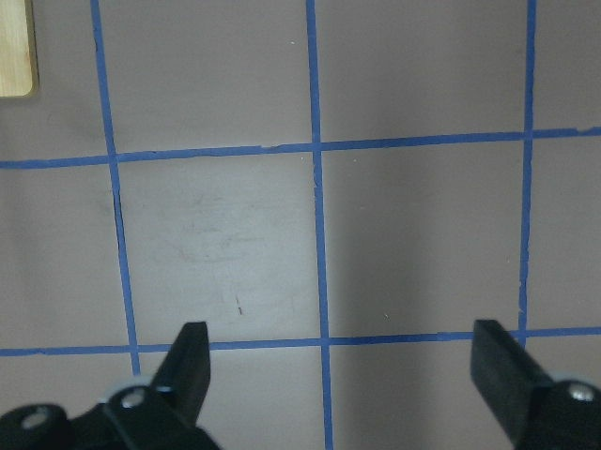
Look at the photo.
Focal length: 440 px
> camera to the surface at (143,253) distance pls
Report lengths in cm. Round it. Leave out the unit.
52
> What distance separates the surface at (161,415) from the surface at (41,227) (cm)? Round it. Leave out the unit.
51
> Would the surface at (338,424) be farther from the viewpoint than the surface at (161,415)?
Yes.
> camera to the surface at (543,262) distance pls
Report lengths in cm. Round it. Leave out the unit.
51
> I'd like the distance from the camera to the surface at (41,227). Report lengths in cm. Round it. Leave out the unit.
52
